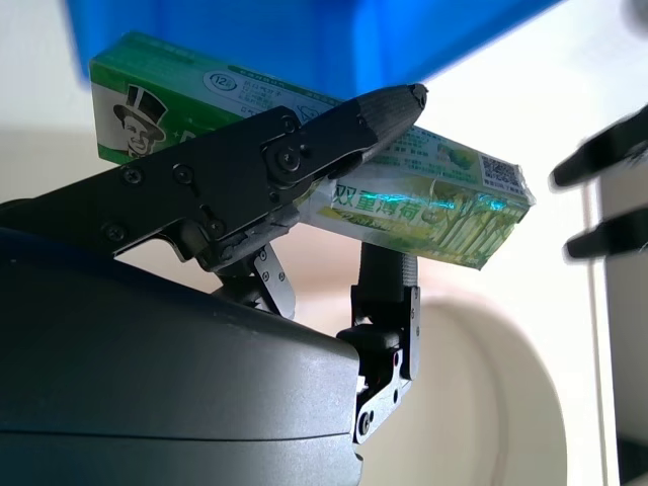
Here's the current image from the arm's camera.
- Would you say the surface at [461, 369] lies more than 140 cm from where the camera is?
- no
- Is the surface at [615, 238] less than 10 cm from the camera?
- no
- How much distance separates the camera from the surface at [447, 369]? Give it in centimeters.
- Around 86.9 cm.
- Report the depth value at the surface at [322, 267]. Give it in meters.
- That's 0.747 m.
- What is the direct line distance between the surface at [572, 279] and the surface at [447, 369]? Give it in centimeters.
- The distance is about 33.5 cm.
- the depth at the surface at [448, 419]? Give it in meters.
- Close to 0.851 m.
